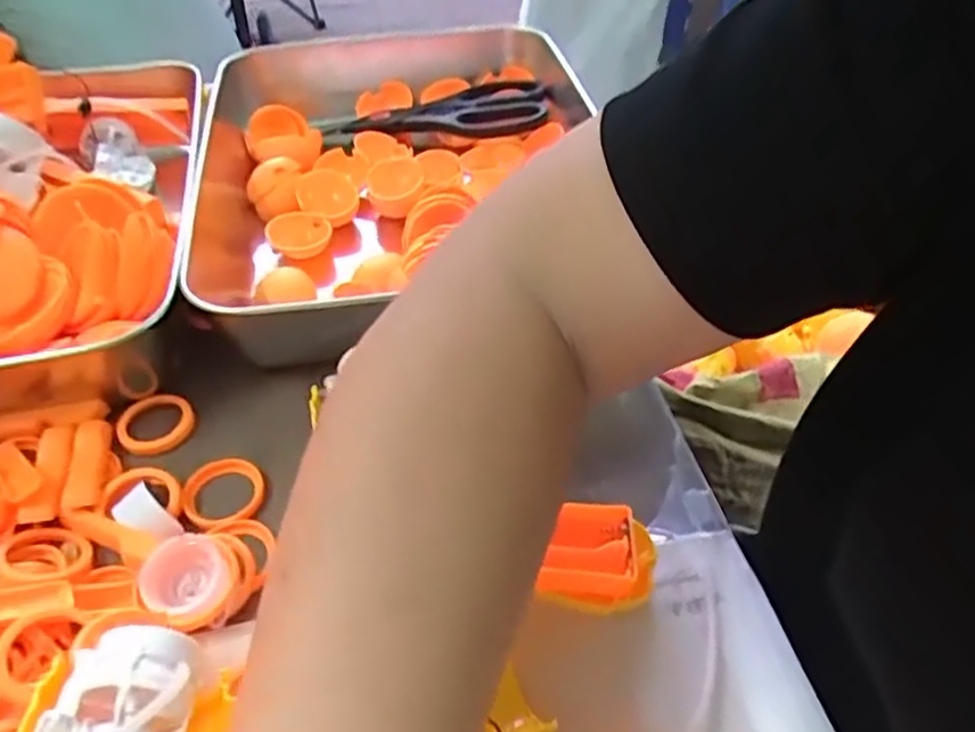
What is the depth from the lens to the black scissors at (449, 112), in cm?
53.2
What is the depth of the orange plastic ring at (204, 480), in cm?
32.6
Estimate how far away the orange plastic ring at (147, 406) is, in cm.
35.3
